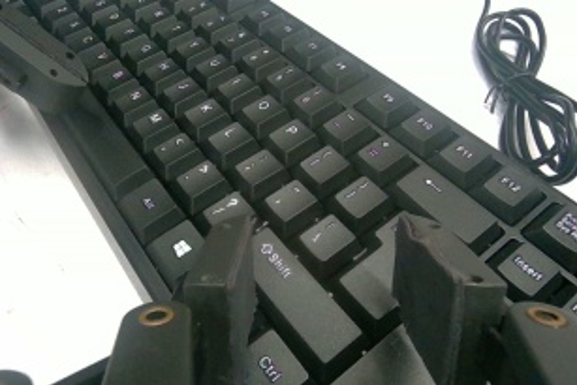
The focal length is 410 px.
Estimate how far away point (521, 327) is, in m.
0.063
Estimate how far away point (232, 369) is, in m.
0.073
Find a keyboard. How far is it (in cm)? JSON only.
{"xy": [237, 121], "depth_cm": 16.8}
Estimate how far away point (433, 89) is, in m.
0.200
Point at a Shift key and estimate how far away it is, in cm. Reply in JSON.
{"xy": [320, 333], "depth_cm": 11.3}
